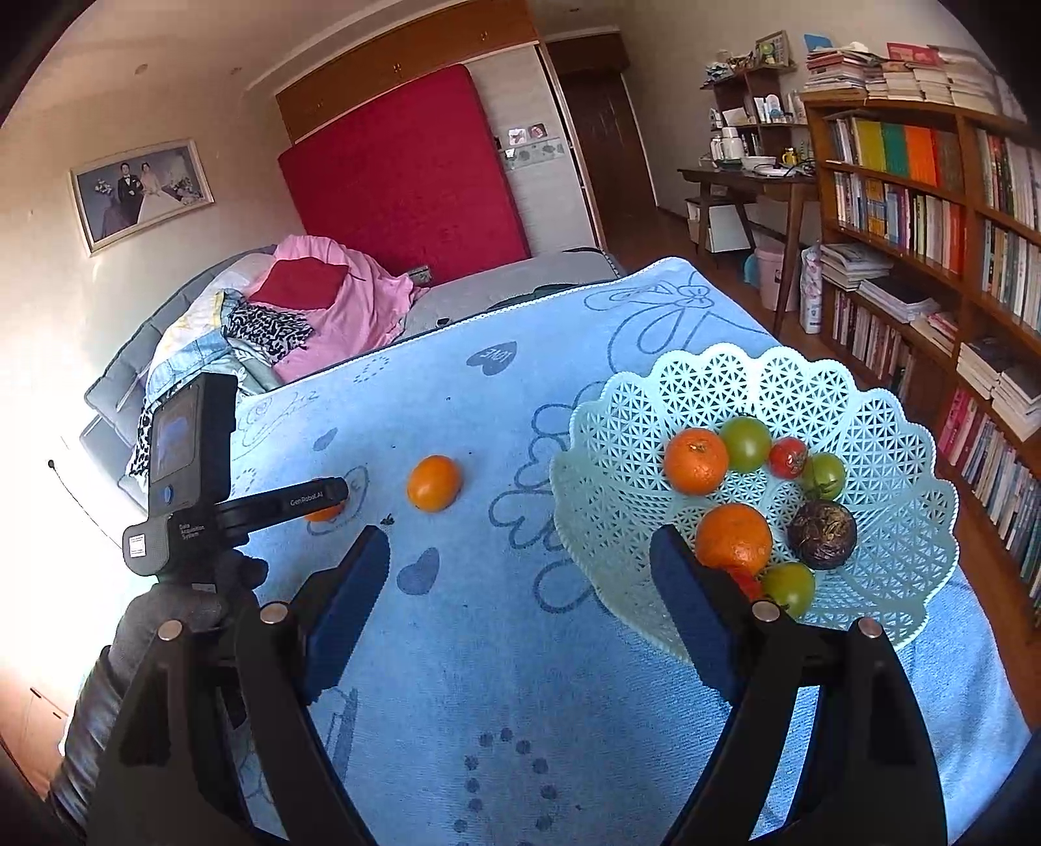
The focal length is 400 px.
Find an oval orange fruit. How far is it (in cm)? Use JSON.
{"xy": [435, 483], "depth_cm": 27.4}
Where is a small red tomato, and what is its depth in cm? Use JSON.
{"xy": [789, 453], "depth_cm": 19.2}
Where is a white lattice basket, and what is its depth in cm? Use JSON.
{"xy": [612, 494], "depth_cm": 20.9}
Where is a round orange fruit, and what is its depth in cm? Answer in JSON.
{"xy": [695, 456], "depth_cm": 20.0}
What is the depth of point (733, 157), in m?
1.520
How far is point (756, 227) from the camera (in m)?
2.048
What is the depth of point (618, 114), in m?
3.947
